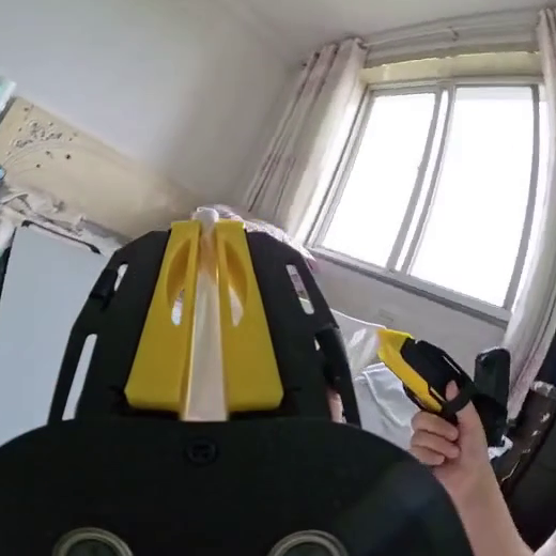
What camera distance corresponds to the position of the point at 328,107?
3139 mm

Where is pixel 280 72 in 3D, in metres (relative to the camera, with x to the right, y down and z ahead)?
(0.180, -3.136, 3.958)

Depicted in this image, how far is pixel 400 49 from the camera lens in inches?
111.93

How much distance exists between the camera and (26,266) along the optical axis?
1017mm

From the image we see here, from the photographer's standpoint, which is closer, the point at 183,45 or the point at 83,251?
the point at 83,251

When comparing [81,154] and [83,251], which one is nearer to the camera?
[83,251]

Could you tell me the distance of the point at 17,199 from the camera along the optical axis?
5.678 feet

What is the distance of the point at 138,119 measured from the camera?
2797 mm

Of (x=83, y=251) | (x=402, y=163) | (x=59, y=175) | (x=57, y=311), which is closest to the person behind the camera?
(x=57, y=311)

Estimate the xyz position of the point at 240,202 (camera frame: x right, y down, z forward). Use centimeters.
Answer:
(-46.5, -94.3, 367.6)

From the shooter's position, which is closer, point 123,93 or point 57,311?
point 57,311

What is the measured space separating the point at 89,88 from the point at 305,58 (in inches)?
126.99

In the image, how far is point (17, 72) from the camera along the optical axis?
5.628ft

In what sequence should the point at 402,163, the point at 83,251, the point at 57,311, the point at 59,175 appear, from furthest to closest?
1. the point at 402,163
2. the point at 59,175
3. the point at 83,251
4. the point at 57,311

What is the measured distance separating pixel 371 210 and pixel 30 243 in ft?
10.065

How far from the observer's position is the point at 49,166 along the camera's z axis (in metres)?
2.249

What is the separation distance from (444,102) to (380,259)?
188.4cm

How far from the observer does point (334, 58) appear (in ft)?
10.812

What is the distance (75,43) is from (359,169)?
357.3cm

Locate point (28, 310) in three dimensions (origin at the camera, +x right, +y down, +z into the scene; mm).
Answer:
(-782, 147, 747)

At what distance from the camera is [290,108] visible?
11.647 ft

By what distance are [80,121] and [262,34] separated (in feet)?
9.798

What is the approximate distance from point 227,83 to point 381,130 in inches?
83.22
